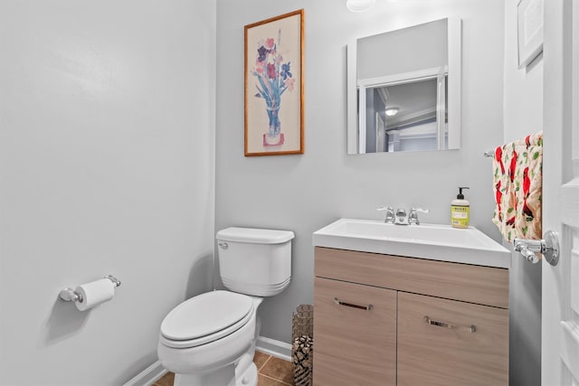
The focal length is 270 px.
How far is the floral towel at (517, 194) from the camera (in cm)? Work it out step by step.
Edges: (526, 135), (526, 239)
True size ≈ 31.7 cm
Size in the image = 239 − 135 = 104 px
Distance = focal length × true size ÷ size in the image = 270 × 31.7 ÷ 104 = 82.3 cm
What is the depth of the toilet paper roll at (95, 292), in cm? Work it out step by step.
Edges: (74, 302), (117, 286)
True size ≈ 18.5 cm
Size in the image = √((117 − 74)² + (302 − 286)²) = 46 px
Distance = focal length × true size ÷ size in the image = 270 × 18.5 ÷ 46 = 108.6 cm
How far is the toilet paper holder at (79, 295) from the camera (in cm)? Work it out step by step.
Edges: (59, 299), (120, 281)
True size ≈ 25.3 cm
Size in the image = √((120 − 59)² + (299 − 281)²) = 64 px
Distance = focal length × true size ÷ size in the image = 270 × 25.3 ÷ 64 = 106.7 cm
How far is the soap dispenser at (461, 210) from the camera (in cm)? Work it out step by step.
Edges: (460, 186), (459, 228)
True size ≈ 19.3 cm
Size in the image = √((460 − 459)² + (228 − 186)²) = 42 px
Distance = focal length × true size ÷ size in the image = 270 × 19.3 ÷ 42 = 124.1 cm
